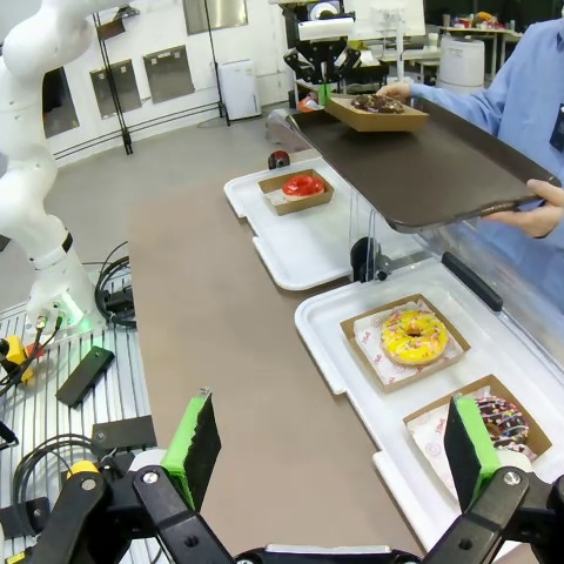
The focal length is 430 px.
Suppose two copies of the dark tray at (444, 173) slid sideways at the same speed in opposite directions. Which way, right or left, is the one that exits the photo last going?
Answer: left
With pixel columns counted from the left edge, is the centre column minus the paper at (393, 373)'s column negative or positive?
Answer: negative
If the goal is to get the yellow donut at (413, 335) nearer the photo's vertical midline, should I tap its left or right side?
Answer: right
